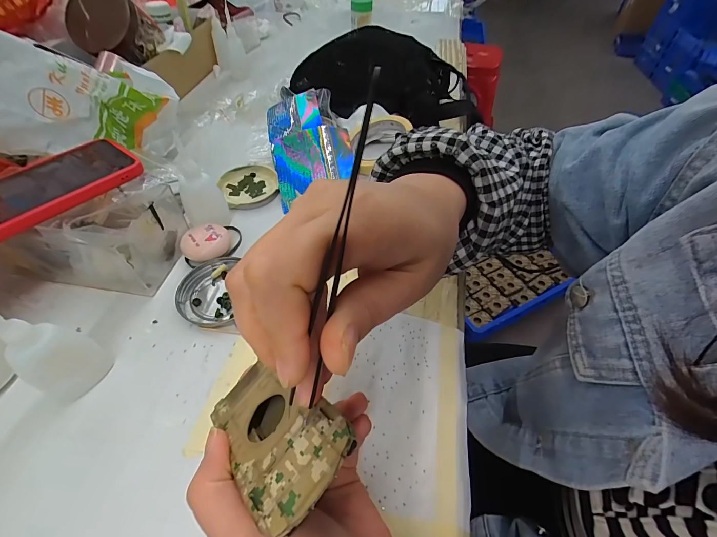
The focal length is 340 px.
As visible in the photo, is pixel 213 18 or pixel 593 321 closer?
pixel 593 321

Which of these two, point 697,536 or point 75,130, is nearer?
point 697,536

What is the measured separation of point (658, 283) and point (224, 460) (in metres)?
0.25

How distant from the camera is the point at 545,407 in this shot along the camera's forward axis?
0.921ft

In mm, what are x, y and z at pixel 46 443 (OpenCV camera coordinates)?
(-229, 128, 247)

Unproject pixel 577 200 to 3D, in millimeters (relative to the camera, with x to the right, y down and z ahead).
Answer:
(168, -52, 258)

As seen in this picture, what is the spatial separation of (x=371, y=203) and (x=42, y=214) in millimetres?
326

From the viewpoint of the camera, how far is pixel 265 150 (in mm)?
484

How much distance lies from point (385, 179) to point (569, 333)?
179 mm

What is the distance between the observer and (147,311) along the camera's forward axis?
31.7 centimetres

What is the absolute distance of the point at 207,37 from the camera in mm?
643

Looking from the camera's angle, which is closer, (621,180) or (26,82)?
(621,180)

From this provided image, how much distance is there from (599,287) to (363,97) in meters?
0.46

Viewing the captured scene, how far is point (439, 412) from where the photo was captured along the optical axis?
0.26 metres

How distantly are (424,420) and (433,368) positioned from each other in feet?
0.14

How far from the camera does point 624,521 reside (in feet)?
0.65

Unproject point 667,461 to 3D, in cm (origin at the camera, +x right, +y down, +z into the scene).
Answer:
(14.6, 9.1, 15.9)

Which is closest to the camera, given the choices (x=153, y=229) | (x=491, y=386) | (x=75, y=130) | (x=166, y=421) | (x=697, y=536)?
(x=697, y=536)

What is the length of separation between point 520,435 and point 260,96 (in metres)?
0.60

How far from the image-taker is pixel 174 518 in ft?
0.72

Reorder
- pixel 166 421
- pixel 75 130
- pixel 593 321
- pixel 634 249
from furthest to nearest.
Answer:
pixel 75 130 → pixel 166 421 → pixel 593 321 → pixel 634 249

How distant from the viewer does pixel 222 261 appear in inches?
13.81

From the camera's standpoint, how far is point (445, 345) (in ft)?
0.98
